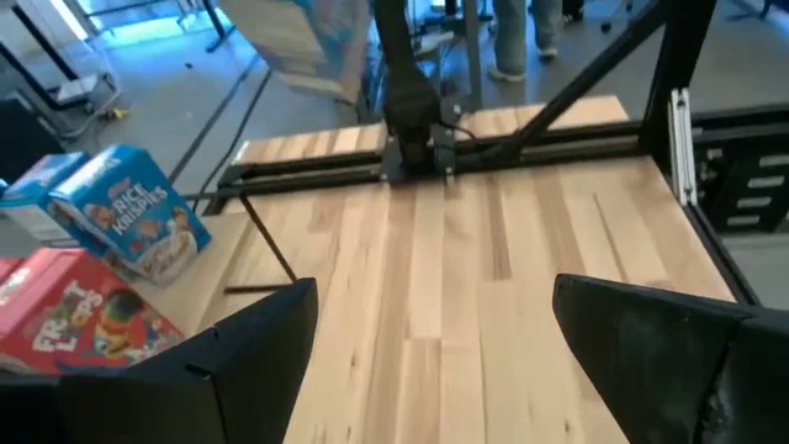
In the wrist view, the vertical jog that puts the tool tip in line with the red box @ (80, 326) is 10.0 cm down.
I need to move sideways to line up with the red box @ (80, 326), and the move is 22.6 cm to the left.
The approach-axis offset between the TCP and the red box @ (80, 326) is 13.1 cm.
